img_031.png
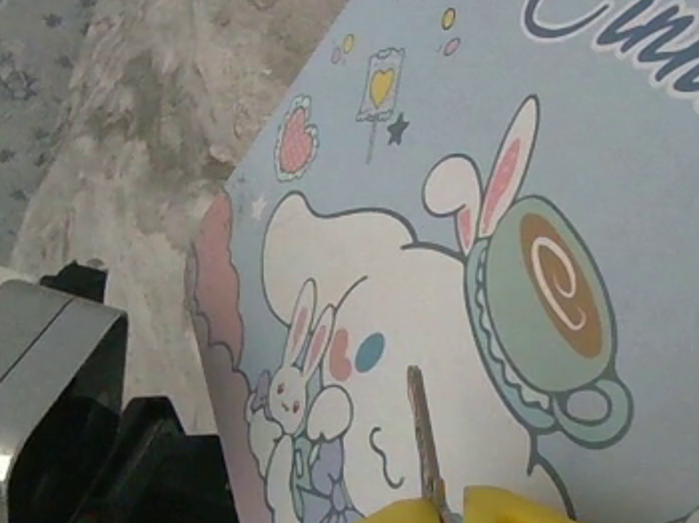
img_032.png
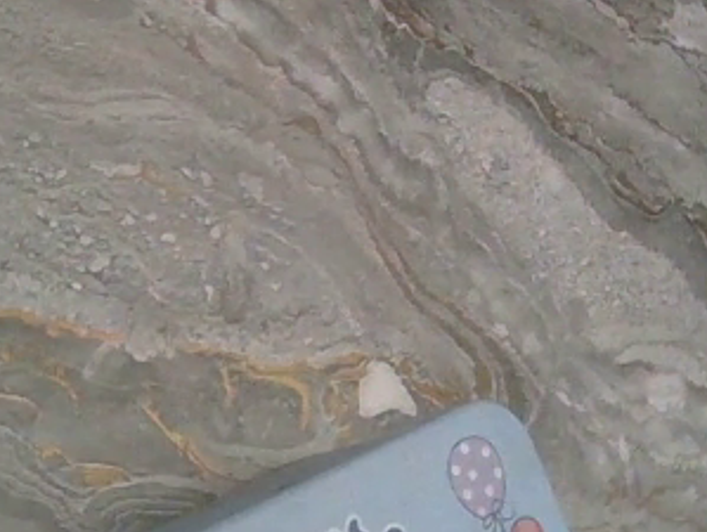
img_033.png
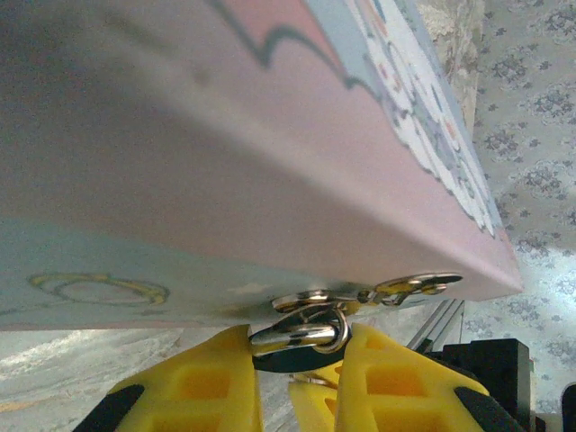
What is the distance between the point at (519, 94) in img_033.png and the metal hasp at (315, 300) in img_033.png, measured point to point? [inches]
23.5 inches or so.
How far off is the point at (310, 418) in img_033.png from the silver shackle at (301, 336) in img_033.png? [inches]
Close to 2.3 inches.
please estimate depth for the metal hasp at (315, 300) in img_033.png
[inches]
3.2 inches, roughly.
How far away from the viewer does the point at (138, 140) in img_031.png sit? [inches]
Depth: 18.0 inches.
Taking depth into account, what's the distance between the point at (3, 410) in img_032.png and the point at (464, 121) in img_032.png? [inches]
Close to 7.9 inches.
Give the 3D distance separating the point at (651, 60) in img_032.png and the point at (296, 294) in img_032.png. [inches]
Roughly 9.6 inches in a straight line.
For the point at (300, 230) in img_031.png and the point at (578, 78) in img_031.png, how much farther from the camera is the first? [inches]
My estimate is 2.1 inches.
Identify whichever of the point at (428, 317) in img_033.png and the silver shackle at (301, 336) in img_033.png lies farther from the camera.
The point at (428, 317) in img_033.png.
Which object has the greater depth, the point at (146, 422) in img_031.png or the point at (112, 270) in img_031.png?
The point at (112, 270) in img_031.png.
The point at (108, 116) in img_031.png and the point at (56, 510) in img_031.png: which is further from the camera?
Looks like the point at (108, 116) in img_031.png.
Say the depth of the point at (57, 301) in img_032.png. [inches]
About 9.5 inches.
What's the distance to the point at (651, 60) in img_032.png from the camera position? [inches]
The camera is 17.2 inches from the point at (651, 60) in img_032.png.
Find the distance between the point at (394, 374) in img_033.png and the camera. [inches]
It's about 2.8 inches away.
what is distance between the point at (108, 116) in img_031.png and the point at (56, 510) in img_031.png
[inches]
I get 15.6 inches.
